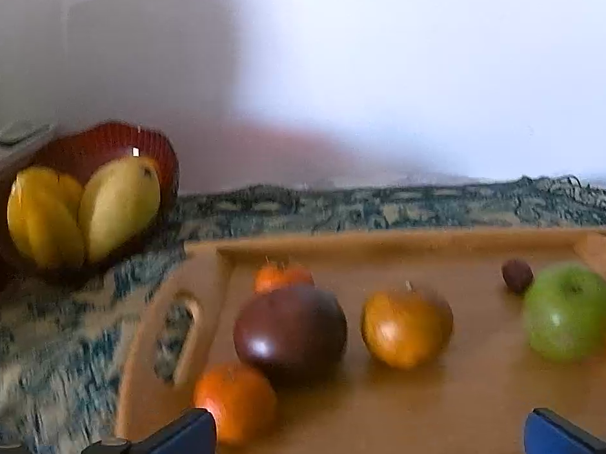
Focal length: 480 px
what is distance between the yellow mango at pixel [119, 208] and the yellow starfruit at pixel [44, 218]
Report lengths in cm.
~7.5cm
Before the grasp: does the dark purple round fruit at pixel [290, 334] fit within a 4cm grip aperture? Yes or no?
No.
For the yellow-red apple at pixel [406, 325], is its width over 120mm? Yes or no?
No.
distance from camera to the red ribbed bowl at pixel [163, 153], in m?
About 0.480m from the camera.
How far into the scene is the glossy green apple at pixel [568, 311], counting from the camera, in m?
Around 0.259m.
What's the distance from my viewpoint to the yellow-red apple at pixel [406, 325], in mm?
The yellow-red apple at pixel [406, 325] sits about 262mm away.
